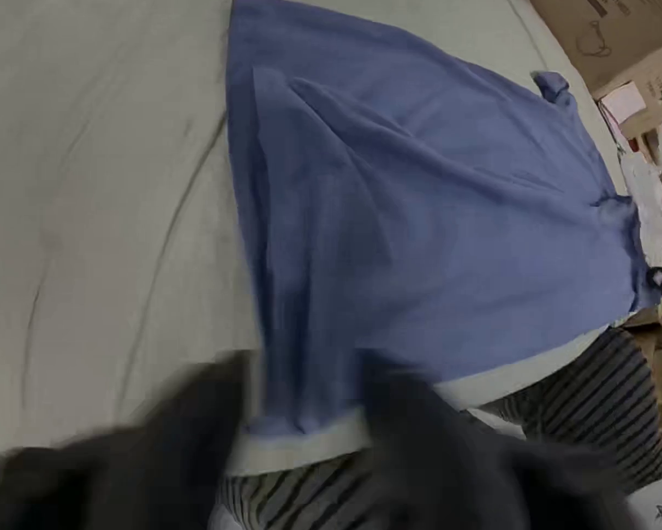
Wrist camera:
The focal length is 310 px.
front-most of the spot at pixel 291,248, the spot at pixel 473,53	the spot at pixel 291,248
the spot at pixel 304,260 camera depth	0.163 m
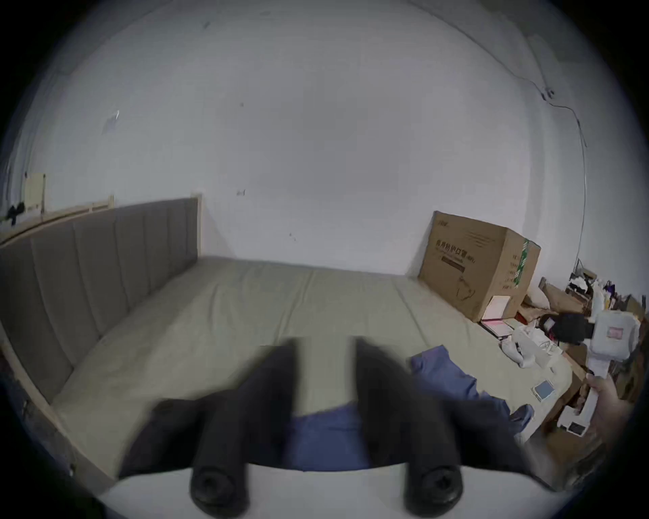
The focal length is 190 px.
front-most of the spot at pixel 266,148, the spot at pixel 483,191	the spot at pixel 266,148
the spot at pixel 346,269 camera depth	1.224 m
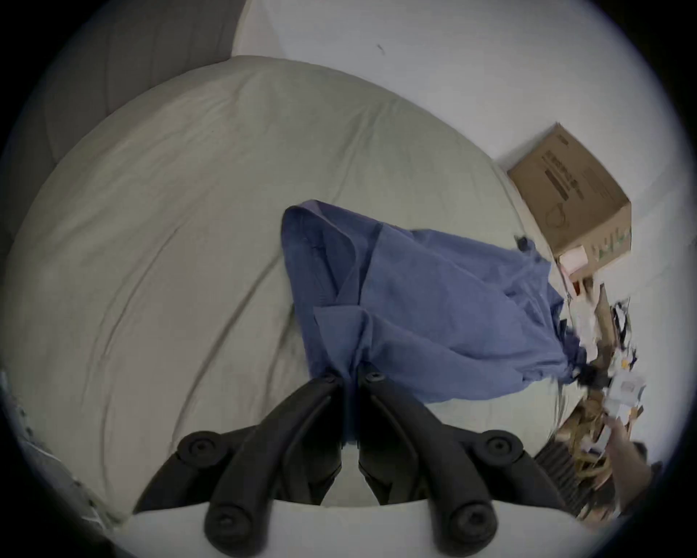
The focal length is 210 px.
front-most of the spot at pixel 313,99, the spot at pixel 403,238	the spot at pixel 403,238
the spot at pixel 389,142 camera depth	0.282 m
